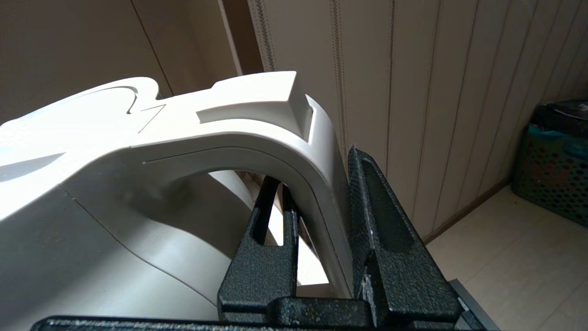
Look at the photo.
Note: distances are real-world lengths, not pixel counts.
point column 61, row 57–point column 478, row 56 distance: 30 inches
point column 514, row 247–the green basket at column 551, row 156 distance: 13 inches
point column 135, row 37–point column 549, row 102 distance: 46 inches
